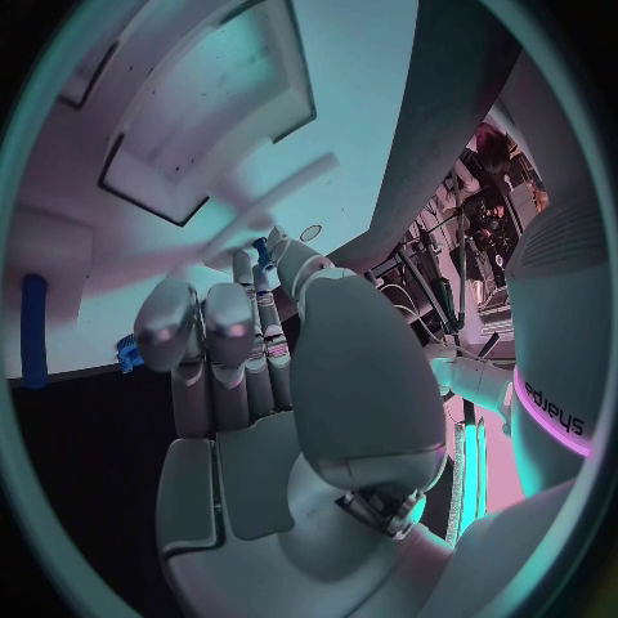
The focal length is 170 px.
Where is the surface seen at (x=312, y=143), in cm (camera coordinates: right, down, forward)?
(0.4, -7.2, 7.8)

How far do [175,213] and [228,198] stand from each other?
3.8 centimetres

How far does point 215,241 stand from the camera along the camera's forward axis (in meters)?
0.11

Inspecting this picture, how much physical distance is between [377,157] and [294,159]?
73 millimetres

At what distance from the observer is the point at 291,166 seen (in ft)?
0.28

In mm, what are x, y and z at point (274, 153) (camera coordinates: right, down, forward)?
(-15, -63, 75)

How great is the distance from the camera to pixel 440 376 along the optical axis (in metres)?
0.38

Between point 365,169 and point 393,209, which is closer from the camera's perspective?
point 365,169

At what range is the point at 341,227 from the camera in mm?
191

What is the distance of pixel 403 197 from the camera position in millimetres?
200

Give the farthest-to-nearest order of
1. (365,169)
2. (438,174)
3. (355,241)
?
1. (355,241)
2. (438,174)
3. (365,169)

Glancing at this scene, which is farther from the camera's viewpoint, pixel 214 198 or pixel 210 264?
pixel 210 264

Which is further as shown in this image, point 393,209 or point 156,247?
point 393,209

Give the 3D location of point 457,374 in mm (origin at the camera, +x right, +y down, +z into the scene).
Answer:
(423, 145, 356)

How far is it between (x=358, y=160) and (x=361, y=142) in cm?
1.5

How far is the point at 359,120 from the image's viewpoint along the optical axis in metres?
0.07

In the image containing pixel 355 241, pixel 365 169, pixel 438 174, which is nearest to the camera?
pixel 365 169

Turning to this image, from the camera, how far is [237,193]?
8.5 centimetres

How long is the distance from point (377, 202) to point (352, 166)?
0.10 meters

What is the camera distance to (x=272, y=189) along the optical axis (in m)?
0.10

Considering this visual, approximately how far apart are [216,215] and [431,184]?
0.928 ft

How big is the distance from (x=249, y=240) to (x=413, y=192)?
0.758ft

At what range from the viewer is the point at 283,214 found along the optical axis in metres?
0.12
